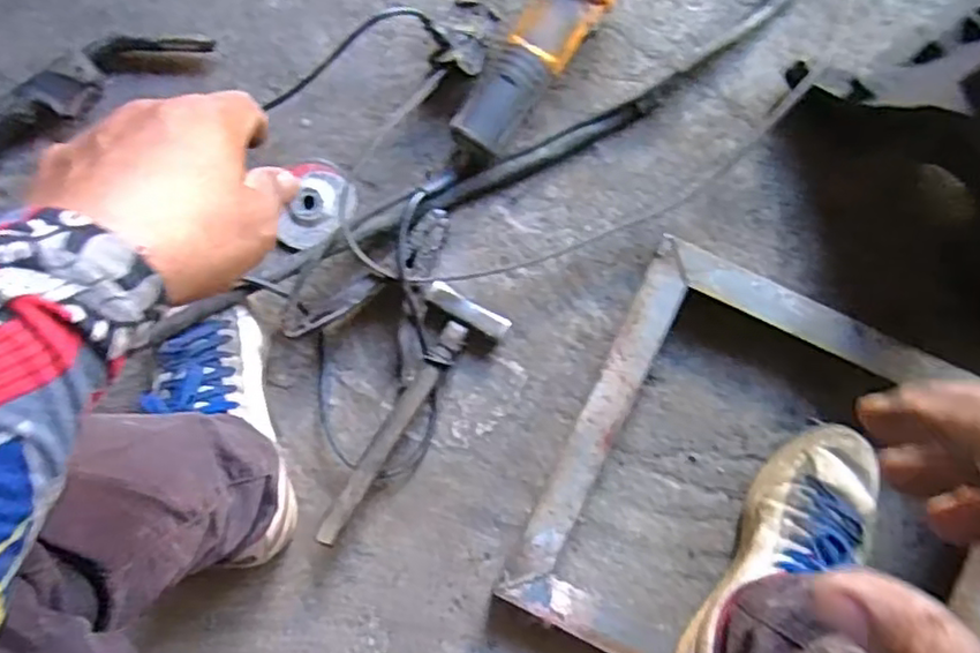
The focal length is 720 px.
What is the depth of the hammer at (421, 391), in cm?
67.0
